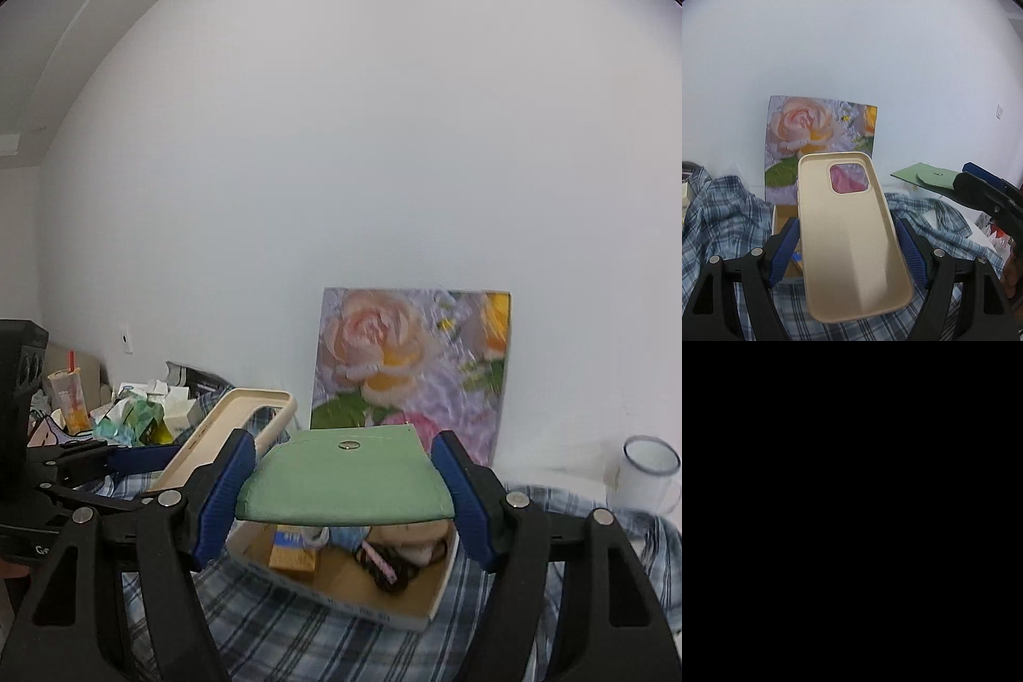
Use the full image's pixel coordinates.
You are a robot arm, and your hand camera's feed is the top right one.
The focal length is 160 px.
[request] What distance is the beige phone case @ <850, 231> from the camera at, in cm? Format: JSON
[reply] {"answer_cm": 12}
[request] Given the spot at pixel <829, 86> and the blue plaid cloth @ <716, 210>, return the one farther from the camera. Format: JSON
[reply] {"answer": "spot at pixel <829, 86>"}
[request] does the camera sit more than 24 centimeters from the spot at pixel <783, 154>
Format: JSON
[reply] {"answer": true}
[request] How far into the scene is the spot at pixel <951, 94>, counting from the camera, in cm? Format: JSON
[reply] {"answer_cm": 55}
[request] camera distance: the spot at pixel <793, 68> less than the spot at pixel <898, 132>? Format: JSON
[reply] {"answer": true}
